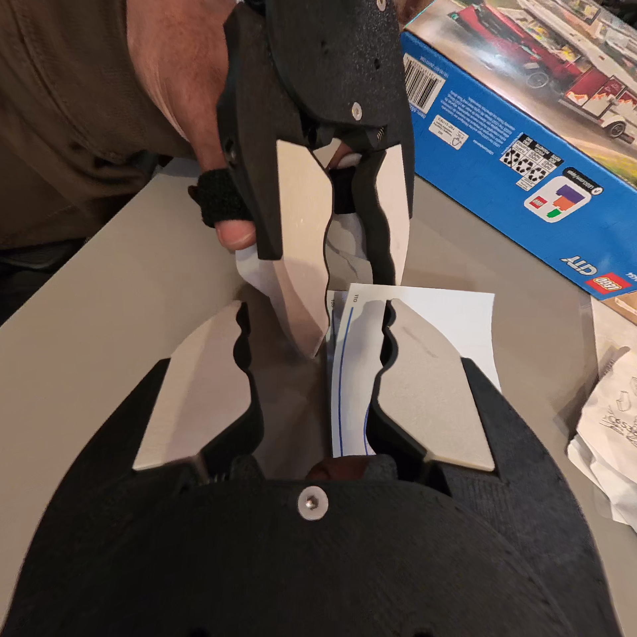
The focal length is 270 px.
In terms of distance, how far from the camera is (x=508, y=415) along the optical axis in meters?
0.07

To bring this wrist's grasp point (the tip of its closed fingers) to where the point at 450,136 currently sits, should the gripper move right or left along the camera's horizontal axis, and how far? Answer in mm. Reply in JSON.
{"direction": "right", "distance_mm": 102}

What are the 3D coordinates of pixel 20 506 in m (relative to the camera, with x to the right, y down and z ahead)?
(-0.139, 0.087, 0.124)

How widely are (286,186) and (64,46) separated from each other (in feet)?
0.46

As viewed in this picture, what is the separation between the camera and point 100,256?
16.6 cm

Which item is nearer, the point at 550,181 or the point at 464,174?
the point at 550,181

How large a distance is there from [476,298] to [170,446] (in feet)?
0.73

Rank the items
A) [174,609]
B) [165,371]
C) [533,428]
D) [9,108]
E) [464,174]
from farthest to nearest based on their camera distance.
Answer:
[464,174] → [533,428] → [9,108] → [165,371] → [174,609]

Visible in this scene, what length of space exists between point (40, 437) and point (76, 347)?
0.05 meters

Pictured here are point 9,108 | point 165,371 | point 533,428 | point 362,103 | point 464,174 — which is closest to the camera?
point 165,371

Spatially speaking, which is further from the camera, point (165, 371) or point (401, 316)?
point (401, 316)

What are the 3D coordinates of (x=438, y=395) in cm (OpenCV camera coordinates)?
(3.4, 2.2, 7.6)

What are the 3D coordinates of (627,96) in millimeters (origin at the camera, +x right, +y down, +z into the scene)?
(232, -167, 200)

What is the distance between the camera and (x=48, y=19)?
121 millimetres

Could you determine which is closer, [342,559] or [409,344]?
[342,559]

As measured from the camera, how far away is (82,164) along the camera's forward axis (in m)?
0.17

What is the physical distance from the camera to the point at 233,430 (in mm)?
67

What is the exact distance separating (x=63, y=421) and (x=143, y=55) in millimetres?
177

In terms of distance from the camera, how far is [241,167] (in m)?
0.09

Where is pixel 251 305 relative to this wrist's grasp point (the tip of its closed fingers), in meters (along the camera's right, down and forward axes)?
(-0.043, 0.000, 0.032)

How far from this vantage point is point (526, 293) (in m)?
0.23

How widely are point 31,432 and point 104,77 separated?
7.17 inches

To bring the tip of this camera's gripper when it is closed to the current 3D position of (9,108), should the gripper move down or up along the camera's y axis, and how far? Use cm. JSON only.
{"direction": "up", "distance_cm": 10.7}

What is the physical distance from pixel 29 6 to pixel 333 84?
14.3cm

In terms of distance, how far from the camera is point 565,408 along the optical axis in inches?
7.89

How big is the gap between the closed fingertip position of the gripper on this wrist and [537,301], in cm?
20.6

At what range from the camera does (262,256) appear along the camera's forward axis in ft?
0.35
